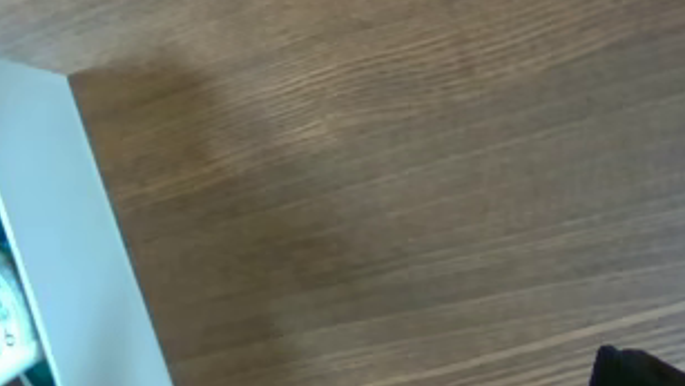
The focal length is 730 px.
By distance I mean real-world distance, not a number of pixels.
Tell me how far it is between the point at (x=623, y=373) and the point at (x=244, y=324). No need to be exact.
Answer:
Around 30 cm.
Measure the straight-line distance from the point at (x=491, y=161) to the point at (x=259, y=266). No need to be exact.
Answer:
Around 13 cm.
Which object, the point at (x=491, y=161) or the point at (x=16, y=166), has more distance to the camera?
Answer:
The point at (x=491, y=161).
Report the depth value at the point at (x=244, y=324). No need to be exact.
Answer:
Around 38 cm.
From this vantage point, how far off is the point at (x=199, y=81)? No need to be exact.
Answer:
Around 37 cm.
If you measured from the camera, would the point at (x=389, y=170) or the point at (x=623, y=373) be closer?
Answer:
The point at (x=623, y=373).
Estimate depth: the point at (x=259, y=266). No need to be exact.
Answer:
Around 37 cm.
